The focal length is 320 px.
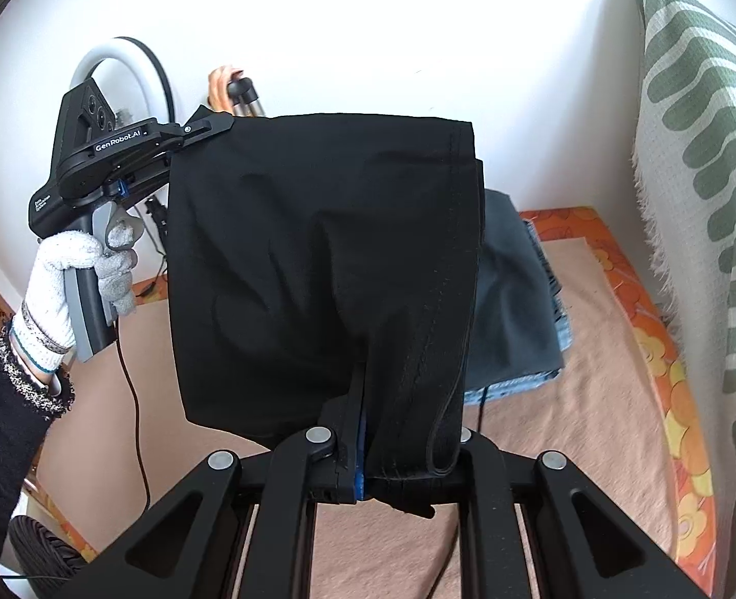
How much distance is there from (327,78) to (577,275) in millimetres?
422

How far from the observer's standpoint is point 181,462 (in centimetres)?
30.4

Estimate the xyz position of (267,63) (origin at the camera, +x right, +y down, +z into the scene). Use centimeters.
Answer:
(-14.3, -32.3, 33.0)

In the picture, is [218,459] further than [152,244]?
No

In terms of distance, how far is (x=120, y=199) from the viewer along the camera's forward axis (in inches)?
6.89

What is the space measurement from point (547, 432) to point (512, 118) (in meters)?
0.40

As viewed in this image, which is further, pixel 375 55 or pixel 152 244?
pixel 152 244

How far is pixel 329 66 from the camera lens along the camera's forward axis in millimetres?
336

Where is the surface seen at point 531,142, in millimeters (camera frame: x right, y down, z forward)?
(239, -234, 382)

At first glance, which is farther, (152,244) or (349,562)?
(152,244)

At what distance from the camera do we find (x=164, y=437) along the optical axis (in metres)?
0.33

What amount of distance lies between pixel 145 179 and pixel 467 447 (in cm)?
25.4

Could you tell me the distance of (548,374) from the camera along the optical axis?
25.9 cm

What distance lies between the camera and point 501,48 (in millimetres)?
288

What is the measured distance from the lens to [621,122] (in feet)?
0.99

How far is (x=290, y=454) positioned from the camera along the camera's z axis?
69 mm

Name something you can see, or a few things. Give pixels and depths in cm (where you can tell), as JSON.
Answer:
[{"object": "black fabric pants", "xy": [319, 257]}, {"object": "green-and-white leaf-patterned cushion", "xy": [713, 201]}, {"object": "beige blanket", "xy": [575, 431], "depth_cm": 23.3}, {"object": "white knitted glove", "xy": [49, 279]}]

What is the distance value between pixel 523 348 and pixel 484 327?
3.9cm
